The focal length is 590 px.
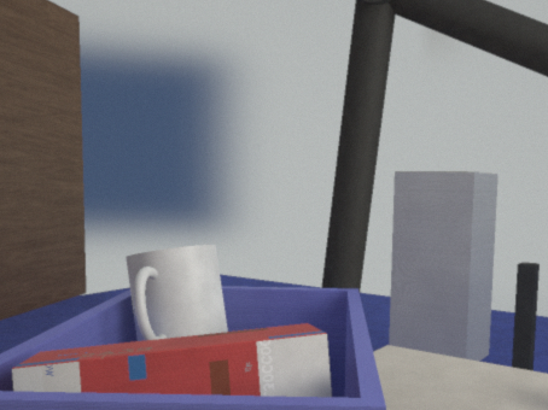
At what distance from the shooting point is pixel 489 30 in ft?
2.360

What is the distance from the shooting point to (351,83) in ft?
2.587

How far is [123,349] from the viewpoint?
0.411 metres

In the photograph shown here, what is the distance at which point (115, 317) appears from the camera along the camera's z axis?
1.966ft
